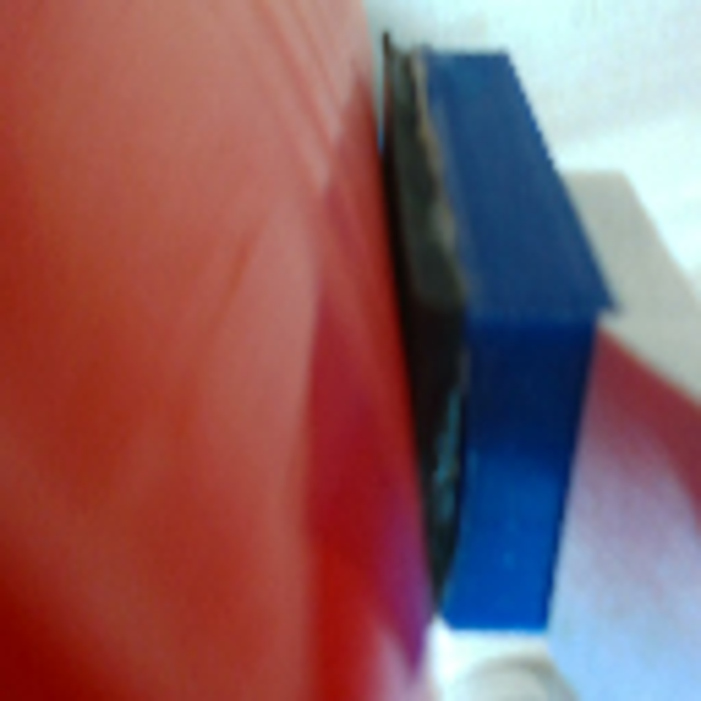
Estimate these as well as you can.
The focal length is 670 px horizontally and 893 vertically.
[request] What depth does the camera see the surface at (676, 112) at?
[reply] 0.249 m
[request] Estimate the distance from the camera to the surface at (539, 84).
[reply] 0.241 m
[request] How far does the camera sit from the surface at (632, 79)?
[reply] 0.242 m
